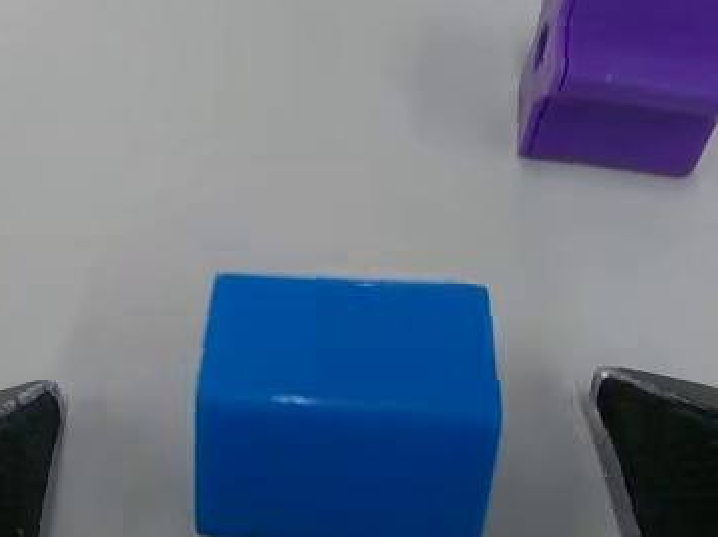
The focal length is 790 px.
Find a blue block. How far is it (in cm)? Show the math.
Pixel: (346, 413)
Edges: (195, 408), (499, 423)
Size in the image = √((499 - 195)² + (423 - 408)²) = 304 px
Actual size ≈ 3.0 cm
Distance = focal length × actual size / size in the image = 790 × 3.0 / 304 = 7.8 cm
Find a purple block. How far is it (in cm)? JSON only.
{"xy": [642, 57], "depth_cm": 11.4}
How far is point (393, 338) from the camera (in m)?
0.08
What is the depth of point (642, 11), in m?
0.11
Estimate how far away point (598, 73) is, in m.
0.11
